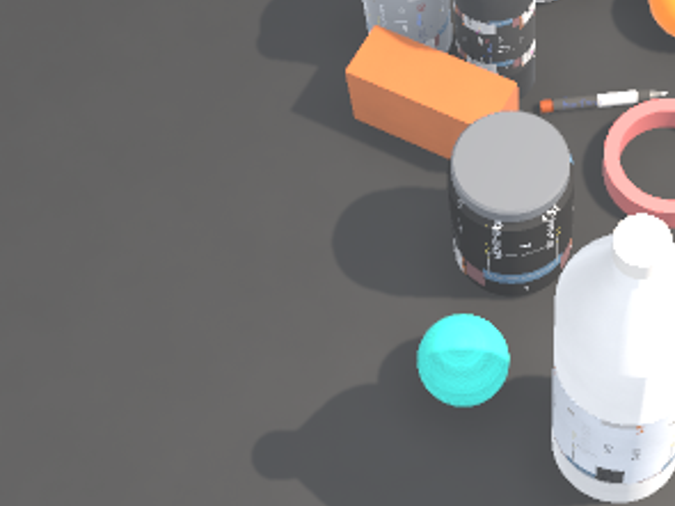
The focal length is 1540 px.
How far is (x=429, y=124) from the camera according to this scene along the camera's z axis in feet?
3.756

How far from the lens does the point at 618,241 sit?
0.788 m

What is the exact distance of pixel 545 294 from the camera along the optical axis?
1.119 m

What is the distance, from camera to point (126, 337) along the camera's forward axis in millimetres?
1142

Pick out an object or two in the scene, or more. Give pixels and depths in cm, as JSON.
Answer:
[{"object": "pen", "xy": [598, 99], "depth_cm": 117.4}]

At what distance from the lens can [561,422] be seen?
97.6 centimetres
